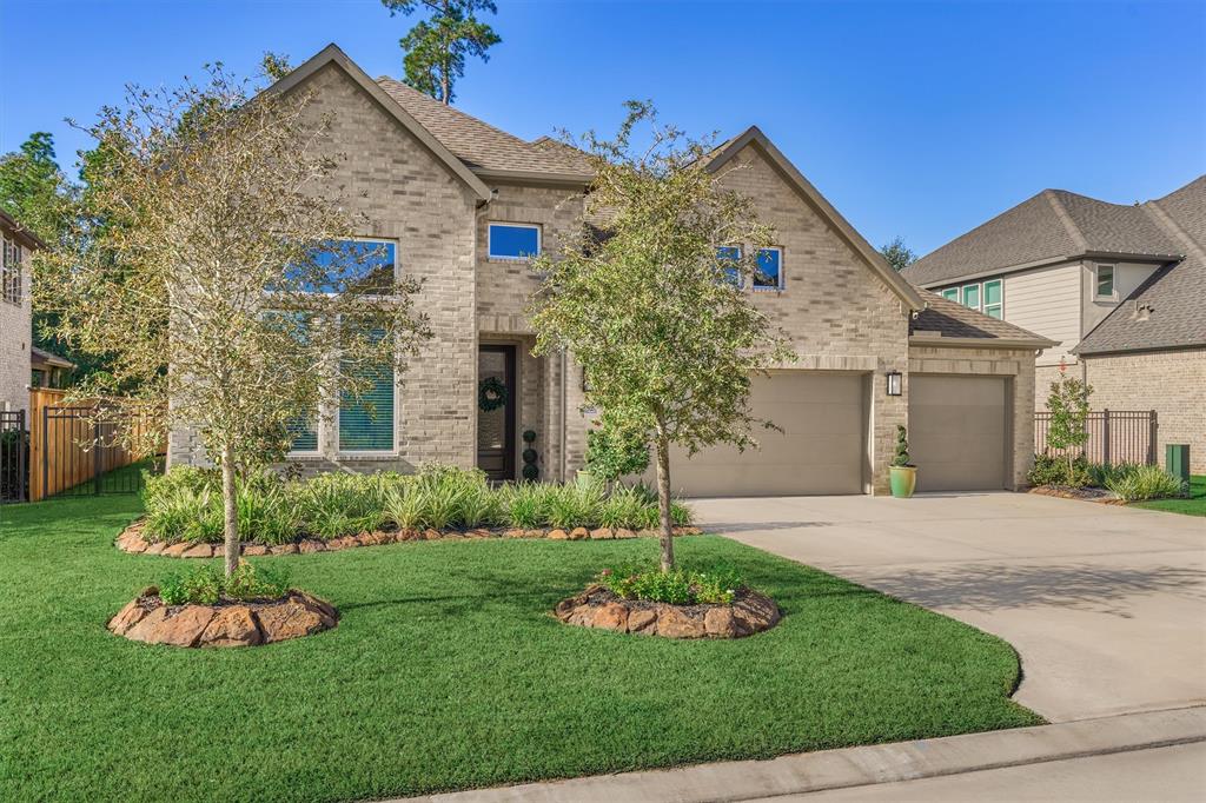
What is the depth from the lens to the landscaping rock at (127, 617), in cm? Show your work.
Opposite edges: (110, 632), (144, 604)
Physical size across the view: about 33.5 cm
Size in pixels = sqrt((144 - 110)^2 + (632 - 604)^2) = 44 px
Focal length: about 890 px
Distance from the camera = focal length * physical size / size in pixels = 890 * 33.5 / 44 = 677.6 cm
